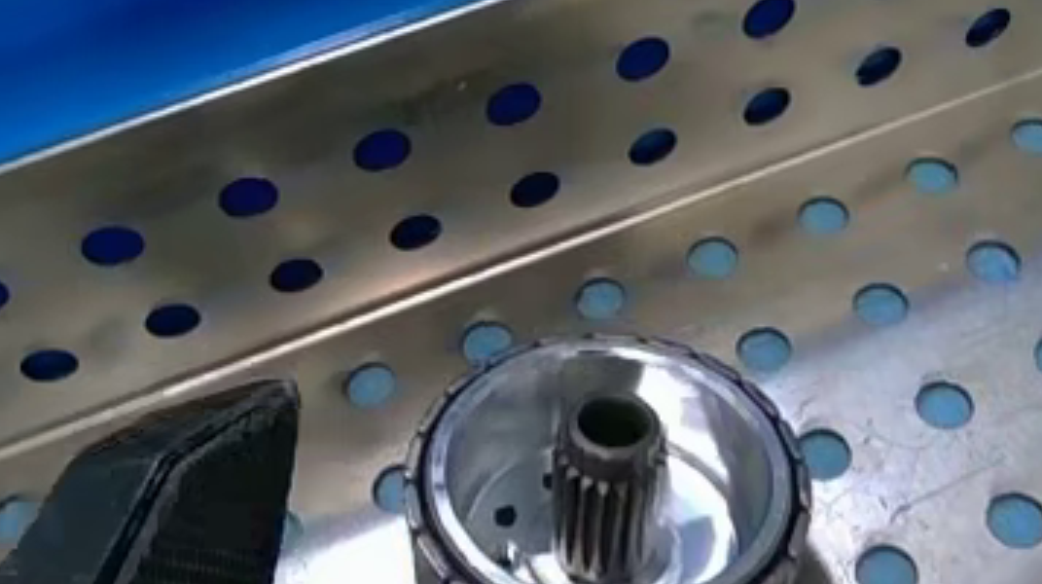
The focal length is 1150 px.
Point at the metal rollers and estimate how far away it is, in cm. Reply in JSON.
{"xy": [599, 553], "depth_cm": 9.4}
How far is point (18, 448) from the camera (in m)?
0.135
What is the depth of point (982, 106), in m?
0.146
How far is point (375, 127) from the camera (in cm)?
11.7
